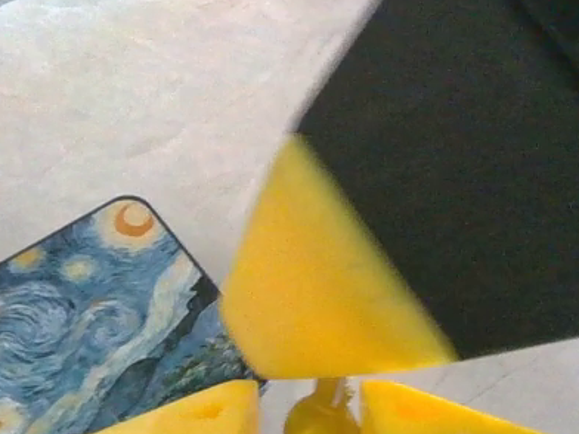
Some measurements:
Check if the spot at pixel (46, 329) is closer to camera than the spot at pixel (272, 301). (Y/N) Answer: N
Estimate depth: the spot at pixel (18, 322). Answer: Around 10.8 inches.
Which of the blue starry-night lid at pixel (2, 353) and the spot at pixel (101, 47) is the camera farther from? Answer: It would be the spot at pixel (101, 47).
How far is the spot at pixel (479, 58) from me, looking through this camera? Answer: About 2.6 inches.
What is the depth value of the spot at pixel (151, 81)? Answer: I'd estimate 17.9 inches.
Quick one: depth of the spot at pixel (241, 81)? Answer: 18.5 inches from the camera.
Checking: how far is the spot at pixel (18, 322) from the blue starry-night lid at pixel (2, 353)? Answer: Straight line: 0.6 inches.
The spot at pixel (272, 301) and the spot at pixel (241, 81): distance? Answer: About 16.0 inches, straight-line.
